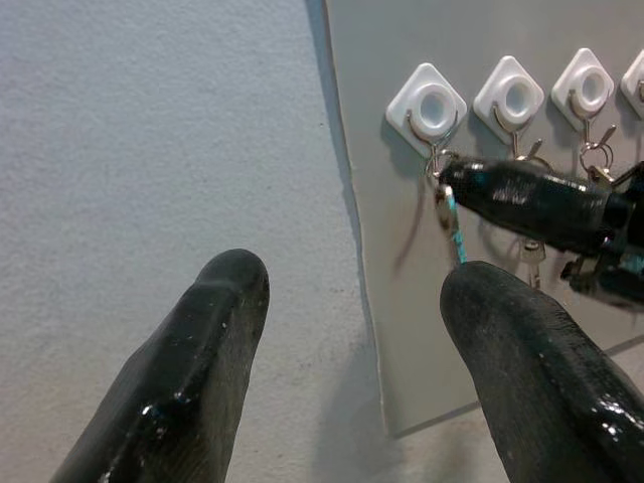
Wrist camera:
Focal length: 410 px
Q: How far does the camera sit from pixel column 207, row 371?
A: Depth: 6.1 centimetres.
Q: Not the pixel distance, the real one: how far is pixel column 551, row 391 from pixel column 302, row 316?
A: It's about 18.8 centimetres.
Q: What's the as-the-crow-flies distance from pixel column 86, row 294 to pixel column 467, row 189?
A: It's about 18.6 centimetres.
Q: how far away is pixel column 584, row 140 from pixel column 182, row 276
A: It comes to 27.3 centimetres.
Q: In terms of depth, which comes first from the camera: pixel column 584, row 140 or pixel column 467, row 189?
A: Pixel column 467, row 189 is closest.
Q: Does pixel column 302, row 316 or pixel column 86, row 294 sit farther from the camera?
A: Pixel column 302, row 316.
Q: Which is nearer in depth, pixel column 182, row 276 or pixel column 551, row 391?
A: Pixel column 551, row 391, it seems.
